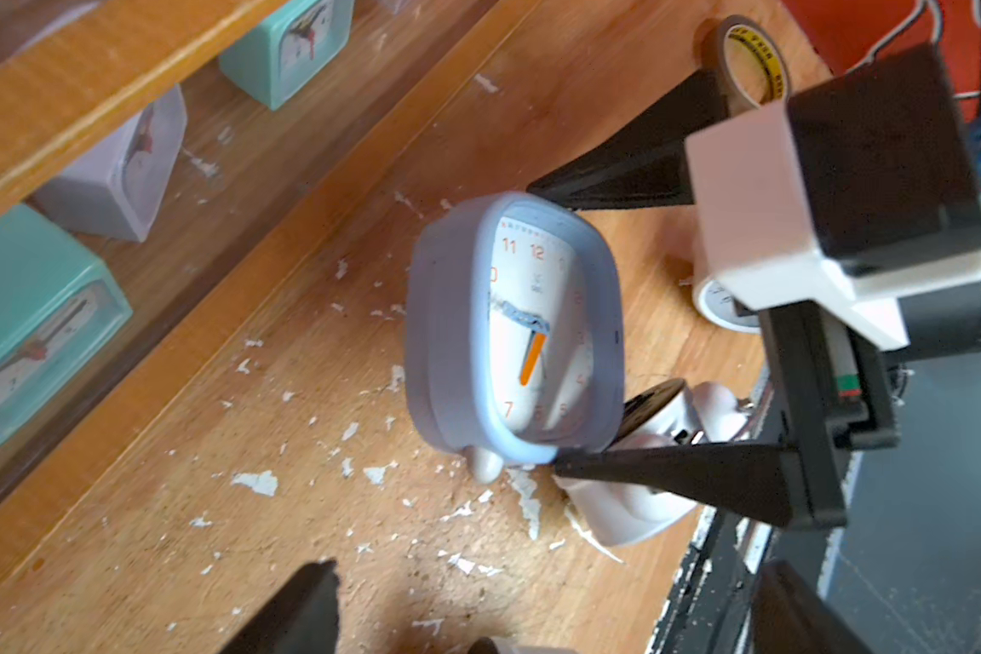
Query: The light-blue square alarm clock at pixel (4,317) — left of the gripper or not?
Result: Yep
Query: What's the camera depth reading for the light-blue square alarm clock at pixel (4,317)? Use cm.
Result: 16.8
